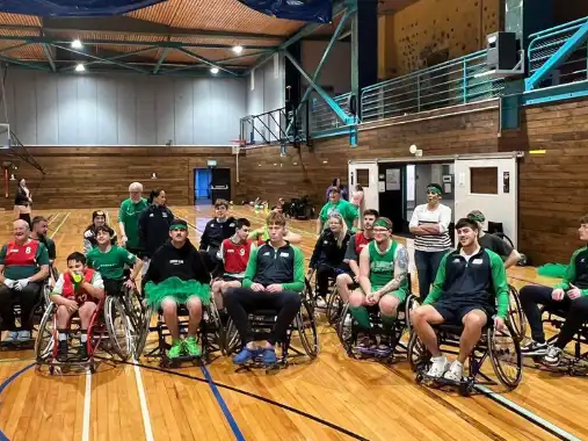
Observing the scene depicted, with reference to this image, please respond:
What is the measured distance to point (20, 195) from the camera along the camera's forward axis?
489 inches

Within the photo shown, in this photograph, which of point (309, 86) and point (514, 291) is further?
point (309, 86)

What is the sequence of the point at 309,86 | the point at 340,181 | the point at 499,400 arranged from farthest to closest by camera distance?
the point at 309,86, the point at 340,181, the point at 499,400

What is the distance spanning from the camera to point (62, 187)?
25643 mm

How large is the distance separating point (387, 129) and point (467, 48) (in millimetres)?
2823

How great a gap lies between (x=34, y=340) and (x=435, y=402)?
3.53 meters

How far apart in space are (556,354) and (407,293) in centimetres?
119

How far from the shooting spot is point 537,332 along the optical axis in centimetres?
495

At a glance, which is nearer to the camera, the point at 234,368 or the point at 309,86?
the point at 234,368

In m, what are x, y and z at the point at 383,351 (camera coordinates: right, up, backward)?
(0.74, -1.08, -5.17)

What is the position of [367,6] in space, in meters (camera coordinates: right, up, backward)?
(1.87, 5.49, -16.00)

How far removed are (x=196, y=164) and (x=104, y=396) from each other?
23.5 m

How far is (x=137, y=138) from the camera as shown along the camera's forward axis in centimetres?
2653

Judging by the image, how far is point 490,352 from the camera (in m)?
4.22

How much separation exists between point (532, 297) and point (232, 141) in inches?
888

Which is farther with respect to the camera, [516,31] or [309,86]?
[309,86]

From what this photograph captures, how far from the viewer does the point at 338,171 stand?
1758 cm

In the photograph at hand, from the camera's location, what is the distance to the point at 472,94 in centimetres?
1126

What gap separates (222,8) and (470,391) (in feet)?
48.0

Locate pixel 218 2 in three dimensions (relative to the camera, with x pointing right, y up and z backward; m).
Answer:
(-1.99, 5.74, -16.32)

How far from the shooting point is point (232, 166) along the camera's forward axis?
2778 centimetres

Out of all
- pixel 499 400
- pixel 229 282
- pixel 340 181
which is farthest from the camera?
pixel 340 181

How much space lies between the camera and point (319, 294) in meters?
6.52
